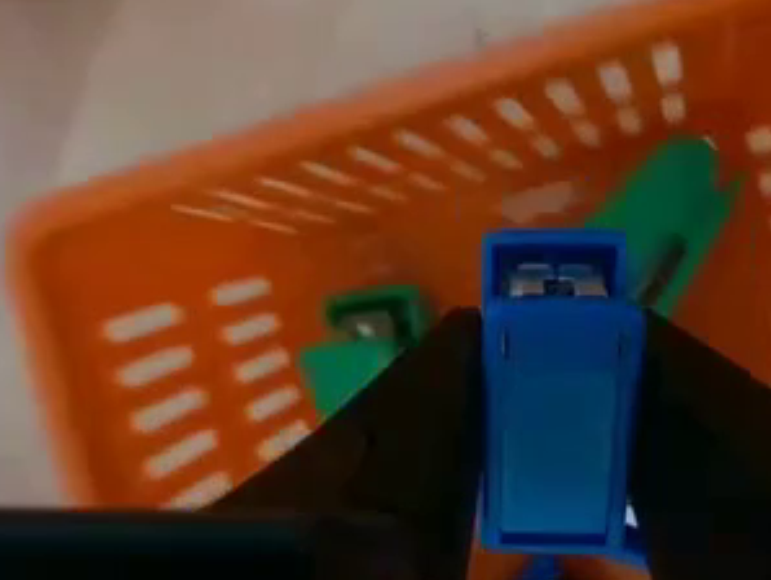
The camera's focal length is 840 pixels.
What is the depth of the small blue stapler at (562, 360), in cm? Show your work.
Actual size ≈ 3.6 cm
Edge pixels: (558, 556), (565, 230)
Size in the image = √((565 - 558)² + (556 - 230)²) = 326 px
Depth = focal length × actual size / size in the image = 840 × 3.6 / 326 = 9.3 cm
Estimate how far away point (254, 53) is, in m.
0.164
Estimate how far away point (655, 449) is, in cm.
8.6
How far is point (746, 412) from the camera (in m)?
0.075
